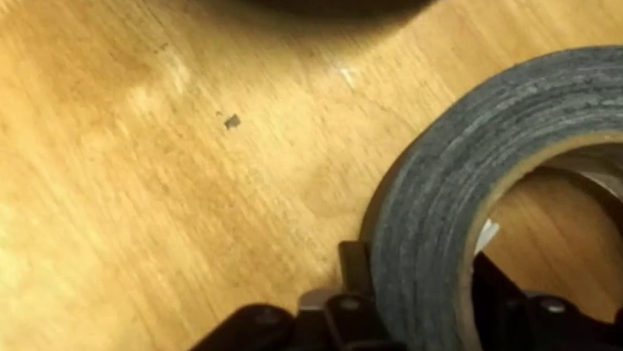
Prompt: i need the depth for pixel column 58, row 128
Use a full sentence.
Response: Looking through the camera, pixel column 58, row 128 is about 8.8 inches away.

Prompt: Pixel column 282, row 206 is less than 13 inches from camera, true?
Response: yes

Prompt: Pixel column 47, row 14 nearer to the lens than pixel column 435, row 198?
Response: no

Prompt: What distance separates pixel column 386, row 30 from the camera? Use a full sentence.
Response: The z-distance from the camera to pixel column 386, row 30 is 8.6 inches.

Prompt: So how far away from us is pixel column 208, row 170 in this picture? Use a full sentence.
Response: Seen from the camera, pixel column 208, row 170 lies at a depth of 8.6 inches.

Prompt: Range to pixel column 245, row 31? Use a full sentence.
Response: Pixel column 245, row 31 is at a depth of 8.7 inches.

